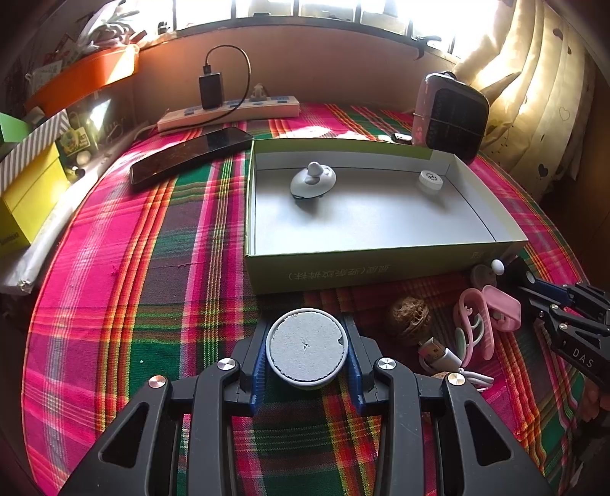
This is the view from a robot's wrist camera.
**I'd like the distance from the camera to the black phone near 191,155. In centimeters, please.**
23.2 centimeters

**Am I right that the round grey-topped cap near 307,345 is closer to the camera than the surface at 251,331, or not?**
yep

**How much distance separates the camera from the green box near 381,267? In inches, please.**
5.2 inches

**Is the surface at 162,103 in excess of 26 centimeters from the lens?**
yep

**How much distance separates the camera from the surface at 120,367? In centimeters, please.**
9.9 centimeters

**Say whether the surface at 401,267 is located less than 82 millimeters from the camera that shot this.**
nope

